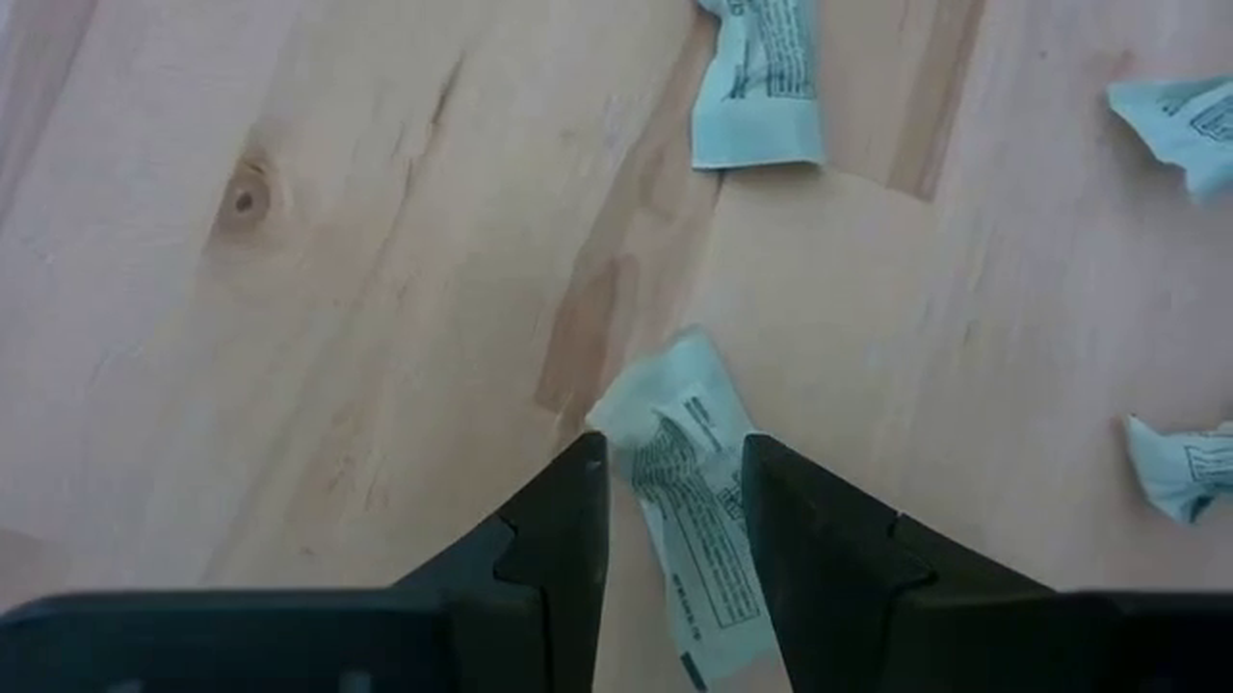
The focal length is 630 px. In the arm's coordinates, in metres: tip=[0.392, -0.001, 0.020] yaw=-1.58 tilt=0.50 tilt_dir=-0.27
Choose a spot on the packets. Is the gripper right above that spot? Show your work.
Packets: at (698, 505)
Going straight down, the gripper lands at: (671, 459)
Offset right in the picture ≈ 0.005 m
Offset up in the picture ≈ -0.008 m
Picture right, in the arm's axes = (cos(yaw), sin(yaw)) = (cos(-1.58), sin(-1.58)) = (-0.009, -1.000)
Picture up, in the arm's axes = (-sin(yaw), cos(yaw)) = (1.000, -0.009)
Move = offset right × picture right + offset up × picture up = 0.005 × (-0.009, -1.000) + (-0.008) × (1.000, -0.009) = (-0.008, -0.005) m
New position = tip + move = (0.392, -0.001) + (-0.008, -0.005) = (0.384, -0.006) m
Distance to move = √((-0.008)² + (-0.005)²) = 0.009 m
Lined up (within 0.02 m)? 0.009 < 0.02, so yes
